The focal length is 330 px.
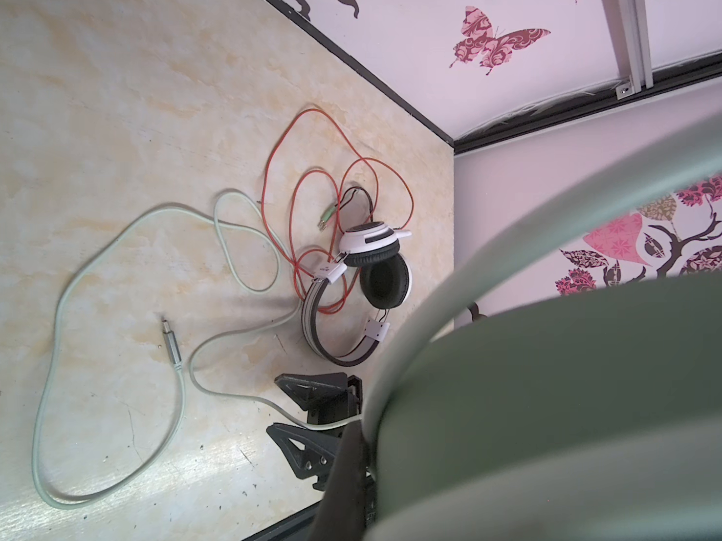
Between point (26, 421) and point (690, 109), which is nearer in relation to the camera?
point (26, 421)

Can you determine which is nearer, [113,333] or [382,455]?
[382,455]

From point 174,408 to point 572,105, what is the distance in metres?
0.954

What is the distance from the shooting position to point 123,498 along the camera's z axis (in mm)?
351

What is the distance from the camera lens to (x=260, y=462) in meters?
0.458

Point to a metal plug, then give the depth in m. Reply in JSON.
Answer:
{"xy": [170, 342], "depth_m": 0.376}

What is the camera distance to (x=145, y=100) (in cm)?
36.8

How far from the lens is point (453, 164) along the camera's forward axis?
897mm

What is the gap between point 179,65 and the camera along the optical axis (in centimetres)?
39.4

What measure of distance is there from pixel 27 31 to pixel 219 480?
1.571ft

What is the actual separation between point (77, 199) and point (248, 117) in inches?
8.80

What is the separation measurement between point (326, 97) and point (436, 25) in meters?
0.243

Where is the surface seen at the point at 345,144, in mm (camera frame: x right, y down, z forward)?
(-26, -218, 593)

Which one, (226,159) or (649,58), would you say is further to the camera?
(649,58)

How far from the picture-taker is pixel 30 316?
11.95 inches

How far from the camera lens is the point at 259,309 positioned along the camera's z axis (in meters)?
0.463

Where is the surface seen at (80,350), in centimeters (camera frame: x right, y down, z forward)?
(-26.8, 7.0, 32.8)

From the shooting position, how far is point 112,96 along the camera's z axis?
1.137ft

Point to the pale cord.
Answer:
(57, 329)
